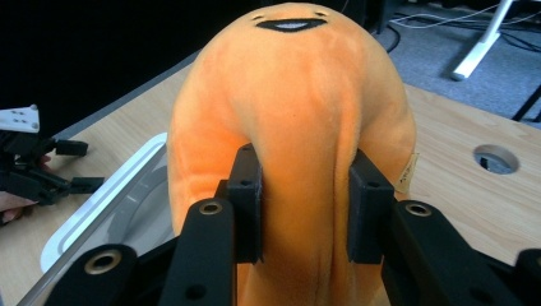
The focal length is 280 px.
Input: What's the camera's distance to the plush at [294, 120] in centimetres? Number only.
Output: 8
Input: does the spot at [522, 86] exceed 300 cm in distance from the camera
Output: No
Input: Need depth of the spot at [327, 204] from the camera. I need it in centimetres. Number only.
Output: 8
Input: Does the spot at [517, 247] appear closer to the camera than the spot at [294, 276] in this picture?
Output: No
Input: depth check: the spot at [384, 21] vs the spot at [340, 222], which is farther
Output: spot at [384, 21]
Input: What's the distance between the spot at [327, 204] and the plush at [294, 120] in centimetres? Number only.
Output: 3
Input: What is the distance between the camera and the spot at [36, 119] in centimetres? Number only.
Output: 34
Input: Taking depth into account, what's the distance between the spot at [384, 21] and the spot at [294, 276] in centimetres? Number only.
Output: 188
